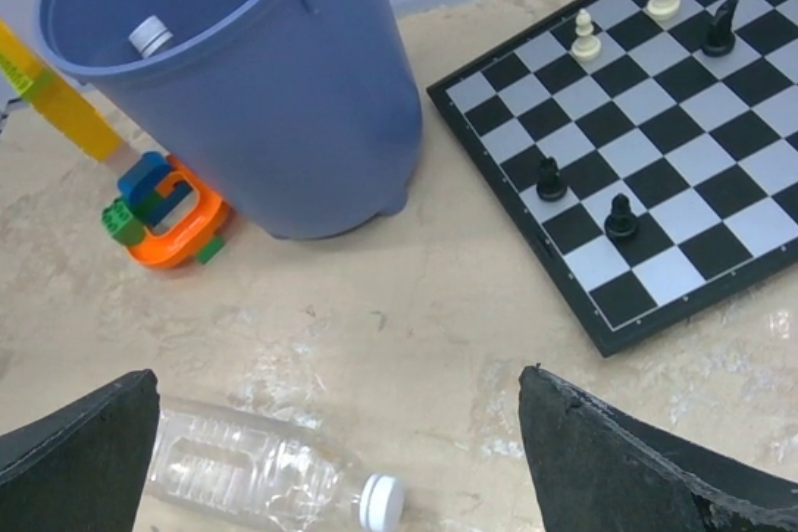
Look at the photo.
Does the white cap at [381, 503] show up to the left of the hand in the frame? Return JSON.
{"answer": false}
What lateral direction in this image must the bottle at [247, 469] travel to become aligned with the gripper? Return JSON.
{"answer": "right"}
